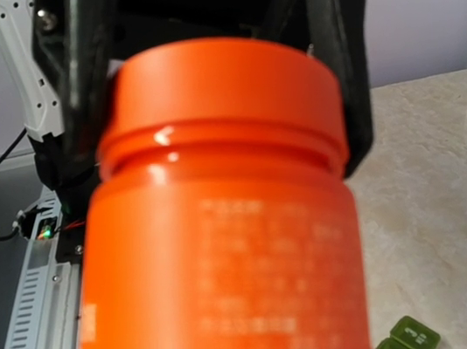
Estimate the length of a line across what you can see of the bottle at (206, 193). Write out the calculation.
True size ≈ 4.3 cm
Opposite edges: (94, 193), (351, 193)
Apparent size = 351 − 94 = 257 px
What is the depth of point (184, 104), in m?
0.07
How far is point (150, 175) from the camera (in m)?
0.07
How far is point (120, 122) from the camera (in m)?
0.07
